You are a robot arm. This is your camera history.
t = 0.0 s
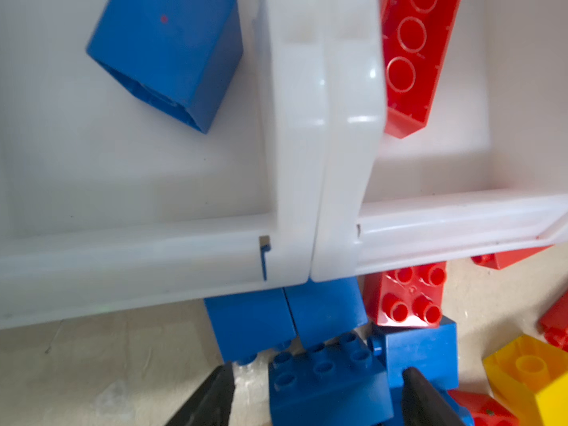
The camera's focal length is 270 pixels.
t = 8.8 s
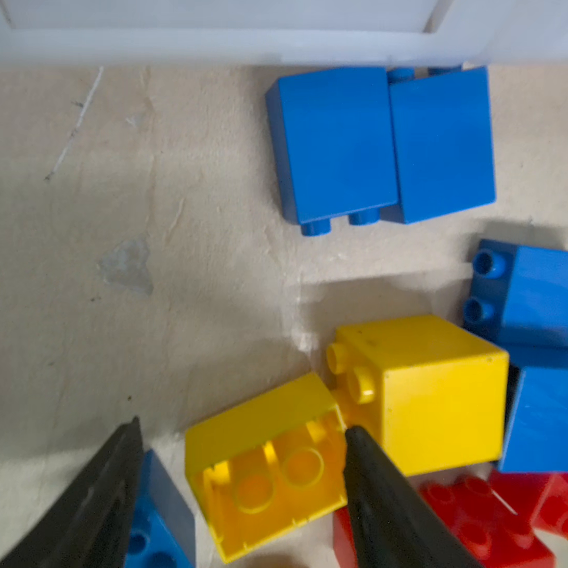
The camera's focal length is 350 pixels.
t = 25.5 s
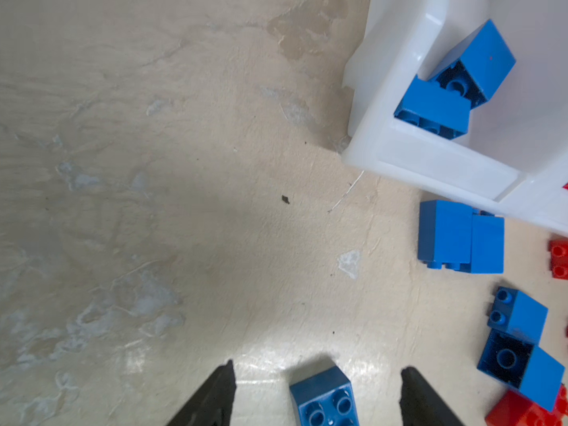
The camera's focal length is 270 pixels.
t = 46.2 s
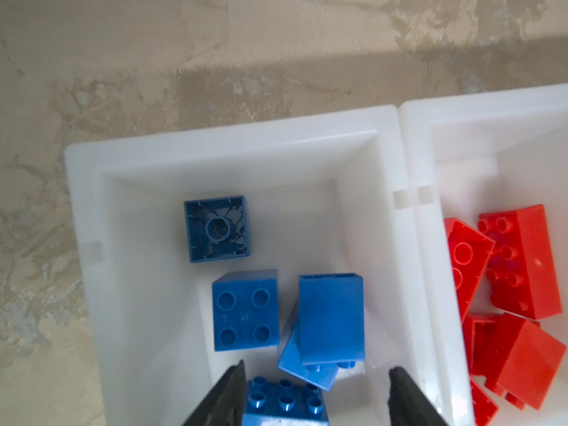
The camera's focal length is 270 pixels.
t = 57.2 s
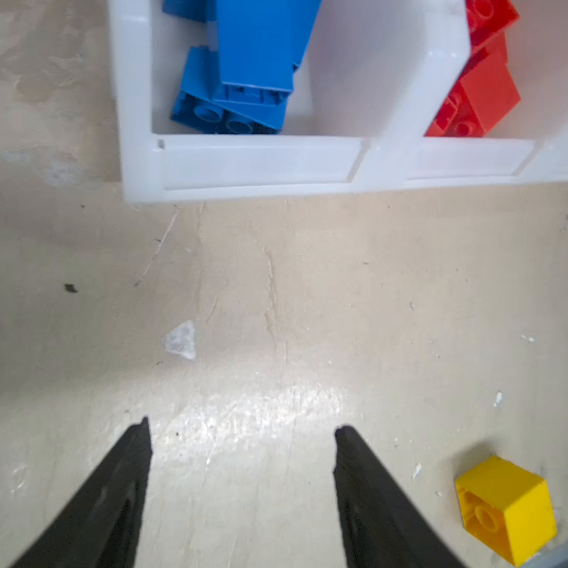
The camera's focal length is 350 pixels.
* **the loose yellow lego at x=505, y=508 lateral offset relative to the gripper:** 0.146 meters right
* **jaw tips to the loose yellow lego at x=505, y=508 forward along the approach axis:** 0.050 meters
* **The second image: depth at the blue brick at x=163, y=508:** 0.109 meters
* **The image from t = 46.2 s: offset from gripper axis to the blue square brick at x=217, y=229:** 0.055 meters left, 0.022 meters up
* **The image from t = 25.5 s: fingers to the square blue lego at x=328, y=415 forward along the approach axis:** 0.025 meters
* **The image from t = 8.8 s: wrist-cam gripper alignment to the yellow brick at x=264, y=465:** 0.006 meters right, 0.013 meters down
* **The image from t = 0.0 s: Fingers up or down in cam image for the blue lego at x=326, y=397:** down
